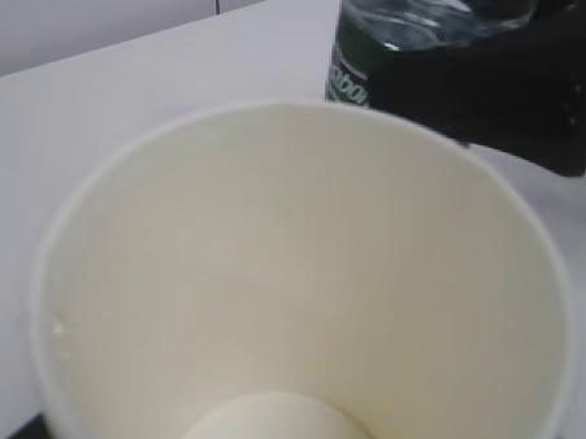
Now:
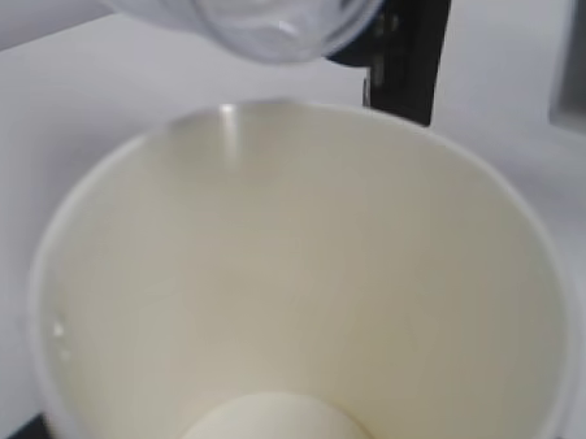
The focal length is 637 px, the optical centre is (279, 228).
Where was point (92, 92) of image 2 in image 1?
[128, 102]
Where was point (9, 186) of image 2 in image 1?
[49, 183]
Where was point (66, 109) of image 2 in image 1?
[104, 116]
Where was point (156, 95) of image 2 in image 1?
[187, 106]
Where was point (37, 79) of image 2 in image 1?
[77, 87]
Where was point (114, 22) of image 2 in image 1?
[151, 38]
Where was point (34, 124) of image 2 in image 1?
[73, 128]
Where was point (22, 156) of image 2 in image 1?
[62, 157]
